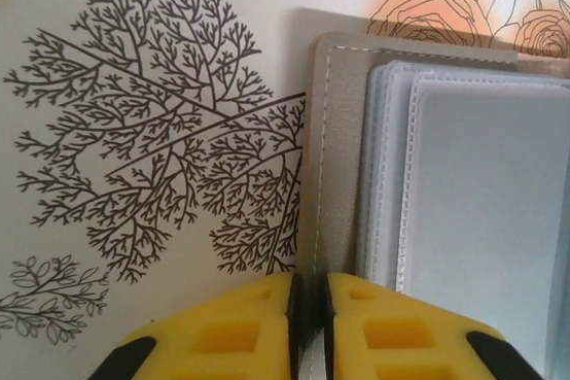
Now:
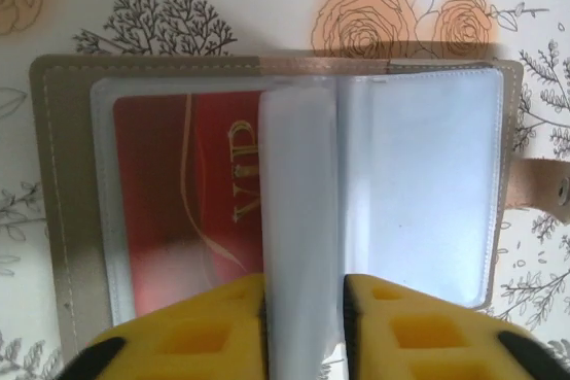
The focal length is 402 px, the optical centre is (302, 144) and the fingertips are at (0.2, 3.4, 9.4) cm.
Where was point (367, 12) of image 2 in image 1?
[432, 21]
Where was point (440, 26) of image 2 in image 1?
[521, 42]
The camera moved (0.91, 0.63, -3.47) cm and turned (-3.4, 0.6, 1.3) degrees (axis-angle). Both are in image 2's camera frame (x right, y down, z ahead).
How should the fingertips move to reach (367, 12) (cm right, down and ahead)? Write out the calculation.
In image 1: (432, 21)
Lens distortion: small
Without the rotation = (432, 21) rotated by (3.4, -0.6, -1.3) degrees = (427, -8)
Parallax in x = 427 - 367 = 60 px
Pixels from centre = 427 - 302 = 125 px
Depth = (focal length × move right - pixels from centre × move ahead) / parallax = (402 × 0.91 - 125 × (-3.47)) / 60 = (365.82 - (-433.75)) / 60 = 799.57 / 60 = 13.3 cm
Right of the camera = (x - centre x) × depth / focal length = (367 - 302) × 13.3 / 402 = 2.2 cm
Down from the camera = (y - centre y) × depth / focal length = (12 - 144) × 13.3 / 402 = -4.4 cm
From the fingertips = (right, down, depth) - fingertips = (2.2, -4.4, 13.3) - (0.2, 3.4, 9.4) = (2.0, -7.8, 3.9) cm
Between the fingers? no
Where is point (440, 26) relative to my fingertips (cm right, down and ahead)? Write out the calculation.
In image 1: (521, 42)
Lens distortion: small
Without the rotation = (521, 42) rotated by (3.4, -0.6, -1.3) degrees = (517, 12)
Parallax in x = 517 - 440 = 77 px
Pixels from centre = 517 - 302 = 215 px
Depth = (focal length × move right - pixels from centre × move ahead) / parallax = (402 × 0.91 - 215 × (-3.47)) / 77 = (365.82 - (-746.05)) / 77 = 1111.87 / 77 = 14.4 cm
Right of the camera = (x - centre x) × depth / focal length = (440 - 302) × 14.4 / 402 = 4.9 cm
Down from the camera = (y - centre y) × depth / focal length = (26 - 144) × 14.4 / 402 = -4.2 cm
From the fingertips = (right, down, depth) - fingertips = (4.9, -4.2, 14.4) - (0.2, 3.4, 9.4) = (4.7, -7.6, 5.0) cm
Between the fingers? no
